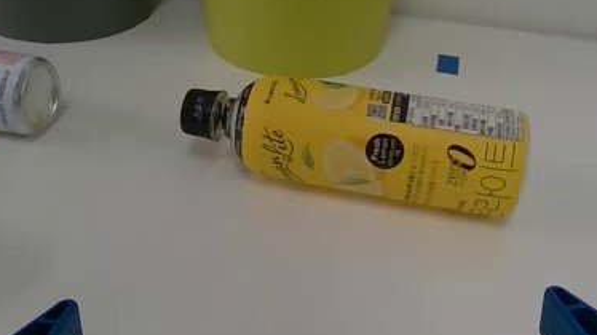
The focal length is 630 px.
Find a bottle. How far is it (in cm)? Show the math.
Pixel: (387, 145)
Endpoints: (180, 114), (524, 167)
Size in pixels = √((524 − 180)² + (167 − 114)²) = 348 px
True size ≈ 20.4 cm
Distance from the camera = focal length × true size ÷ size in pixels = 630 × 20.4 ÷ 348 = 36.9 cm
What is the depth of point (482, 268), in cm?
34.3
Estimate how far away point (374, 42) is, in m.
0.543
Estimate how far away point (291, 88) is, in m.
0.369
